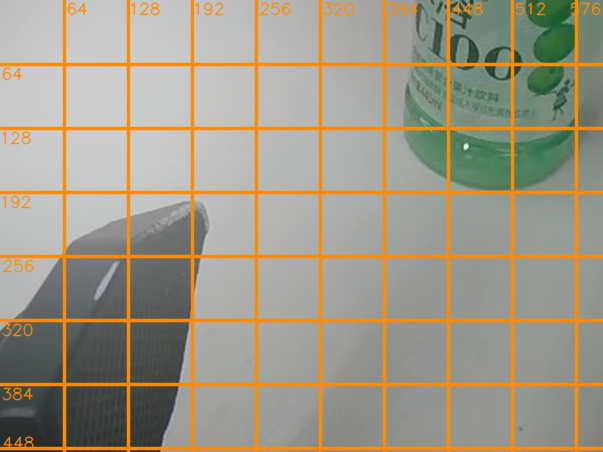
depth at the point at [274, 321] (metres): 0.187
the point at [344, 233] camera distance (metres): 0.209
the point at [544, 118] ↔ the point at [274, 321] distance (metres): 0.102
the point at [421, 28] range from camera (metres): 0.197
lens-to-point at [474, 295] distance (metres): 0.190
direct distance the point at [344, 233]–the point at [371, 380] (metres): 0.052
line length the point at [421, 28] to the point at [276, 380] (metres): 0.114
